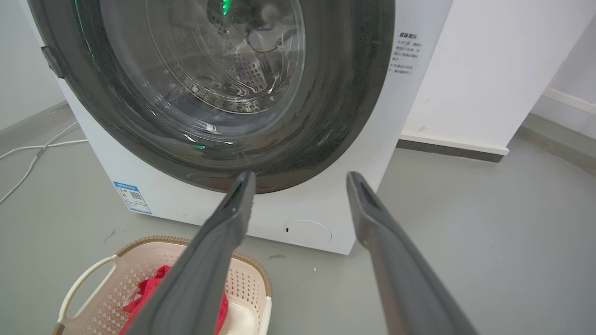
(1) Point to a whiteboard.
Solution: not in this picture
(2) camera distance: the basket seen at 153,239 less than the surface at 349,136? Yes or no?
Solution: no
